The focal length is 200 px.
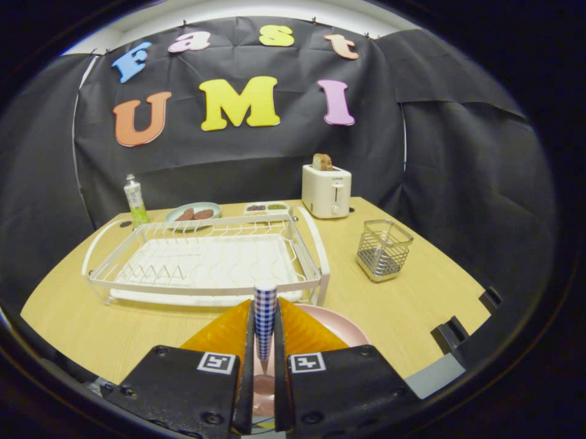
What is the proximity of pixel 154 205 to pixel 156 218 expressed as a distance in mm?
186

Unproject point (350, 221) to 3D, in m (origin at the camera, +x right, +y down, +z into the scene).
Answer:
(0.181, 0.005, 0.599)

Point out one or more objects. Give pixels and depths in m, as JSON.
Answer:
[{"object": "spoon", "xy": [265, 317], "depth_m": 0.106}, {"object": "plate", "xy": [340, 326], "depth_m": 0.235}]

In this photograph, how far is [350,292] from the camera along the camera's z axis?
0.32m

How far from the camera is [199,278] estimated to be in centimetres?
32.2

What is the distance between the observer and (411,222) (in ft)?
3.13

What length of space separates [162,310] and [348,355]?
29.7 centimetres

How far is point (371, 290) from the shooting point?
317mm

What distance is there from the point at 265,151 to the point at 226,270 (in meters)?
0.62

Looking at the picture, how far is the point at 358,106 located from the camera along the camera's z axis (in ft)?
2.56

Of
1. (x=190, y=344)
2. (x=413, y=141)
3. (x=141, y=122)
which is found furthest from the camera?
(x=413, y=141)

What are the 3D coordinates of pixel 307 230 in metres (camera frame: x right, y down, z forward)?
(0.041, 0.033, 0.529)

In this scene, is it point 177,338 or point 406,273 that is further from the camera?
point 406,273

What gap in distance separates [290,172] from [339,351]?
2.723ft

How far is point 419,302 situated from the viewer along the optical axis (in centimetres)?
27.1

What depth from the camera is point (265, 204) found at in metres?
0.72

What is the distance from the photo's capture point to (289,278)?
0.34 m

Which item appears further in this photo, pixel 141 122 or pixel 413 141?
pixel 413 141
